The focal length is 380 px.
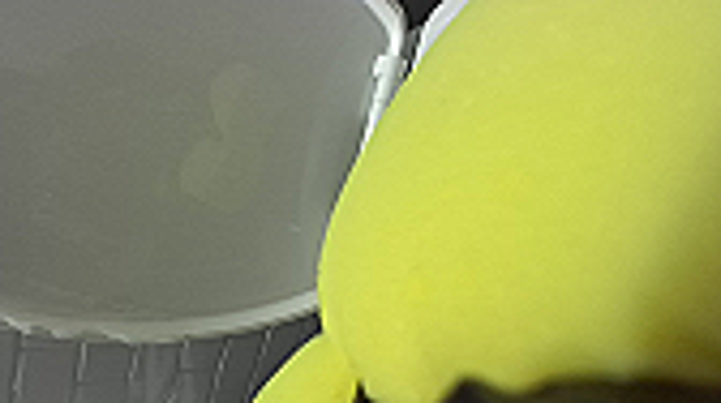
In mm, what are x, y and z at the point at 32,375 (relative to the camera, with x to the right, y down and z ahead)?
(-520, 279, 608)

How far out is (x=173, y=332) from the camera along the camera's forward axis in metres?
0.337

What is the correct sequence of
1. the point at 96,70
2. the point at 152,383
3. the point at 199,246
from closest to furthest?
the point at 96,70
the point at 199,246
the point at 152,383

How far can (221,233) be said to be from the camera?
0.348 metres

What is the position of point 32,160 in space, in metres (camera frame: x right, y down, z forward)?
(-0.244, -0.034, 0.285)

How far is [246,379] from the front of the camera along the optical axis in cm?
82.8

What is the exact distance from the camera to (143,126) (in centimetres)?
30.8

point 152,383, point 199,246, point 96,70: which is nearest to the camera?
point 96,70

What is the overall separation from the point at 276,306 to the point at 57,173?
0.715 feet

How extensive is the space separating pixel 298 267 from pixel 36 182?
0.227 metres

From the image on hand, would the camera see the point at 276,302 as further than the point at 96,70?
Yes

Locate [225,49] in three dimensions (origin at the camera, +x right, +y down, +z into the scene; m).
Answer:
(-0.105, -0.131, 0.314)

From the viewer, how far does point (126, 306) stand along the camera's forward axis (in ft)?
1.076

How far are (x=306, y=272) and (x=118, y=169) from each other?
0.631ft

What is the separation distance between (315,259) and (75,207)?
0.691ft

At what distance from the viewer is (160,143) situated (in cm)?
31.5

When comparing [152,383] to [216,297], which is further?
[152,383]

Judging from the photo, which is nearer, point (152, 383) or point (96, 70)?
point (96, 70)

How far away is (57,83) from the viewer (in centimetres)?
27.4

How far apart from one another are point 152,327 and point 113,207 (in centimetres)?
11.1

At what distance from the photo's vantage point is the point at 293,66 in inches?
13.16

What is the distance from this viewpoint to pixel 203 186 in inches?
13.16

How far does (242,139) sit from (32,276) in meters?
0.200
